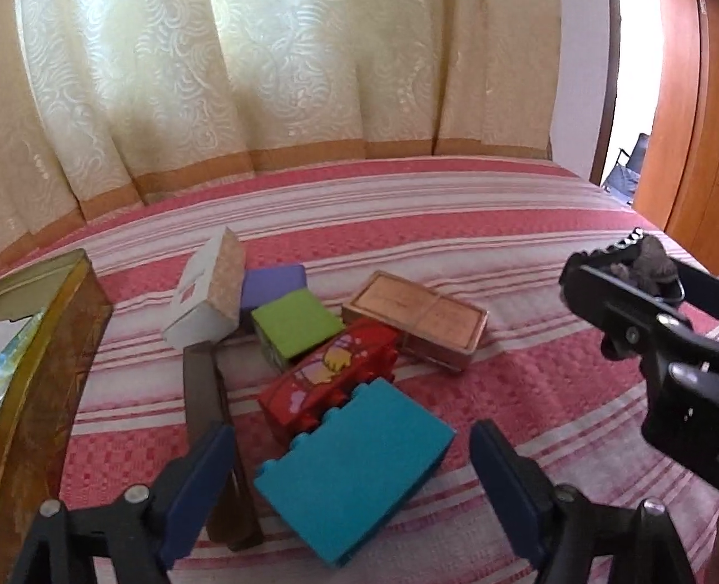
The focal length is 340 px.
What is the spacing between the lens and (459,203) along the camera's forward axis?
1.108 ft

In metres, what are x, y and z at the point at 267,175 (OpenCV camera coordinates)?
(-0.118, -0.154, 0.414)

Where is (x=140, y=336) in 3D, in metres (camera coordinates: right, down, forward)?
(-0.144, 0.025, 0.189)

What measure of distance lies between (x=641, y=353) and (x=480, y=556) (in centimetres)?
9.4

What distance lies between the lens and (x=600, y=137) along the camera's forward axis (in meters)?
0.60

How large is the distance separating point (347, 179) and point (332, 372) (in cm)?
30.6

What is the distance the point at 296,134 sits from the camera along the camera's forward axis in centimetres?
40.1

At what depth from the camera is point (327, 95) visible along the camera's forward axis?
37.3 centimetres

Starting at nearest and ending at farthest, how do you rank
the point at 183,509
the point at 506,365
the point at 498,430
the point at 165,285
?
1. the point at 183,509
2. the point at 498,430
3. the point at 506,365
4. the point at 165,285

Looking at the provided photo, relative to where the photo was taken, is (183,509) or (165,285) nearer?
(183,509)

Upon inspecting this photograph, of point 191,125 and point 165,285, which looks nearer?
point 165,285

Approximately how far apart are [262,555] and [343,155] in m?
0.45

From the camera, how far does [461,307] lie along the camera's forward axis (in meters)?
0.18

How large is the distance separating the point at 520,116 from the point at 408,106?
21.0 cm

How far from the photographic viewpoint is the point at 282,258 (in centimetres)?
25.5

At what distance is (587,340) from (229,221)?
319 mm

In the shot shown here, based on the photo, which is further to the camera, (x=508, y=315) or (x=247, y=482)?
(x=508, y=315)

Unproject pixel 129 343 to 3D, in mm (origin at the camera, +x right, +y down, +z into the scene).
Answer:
(-151, 30, 184)

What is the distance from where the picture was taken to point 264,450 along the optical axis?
133mm

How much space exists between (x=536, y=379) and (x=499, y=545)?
0.09 metres

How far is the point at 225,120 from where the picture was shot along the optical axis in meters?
0.35

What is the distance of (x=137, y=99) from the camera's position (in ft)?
0.98

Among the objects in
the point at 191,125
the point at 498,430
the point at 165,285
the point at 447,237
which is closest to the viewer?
the point at 498,430
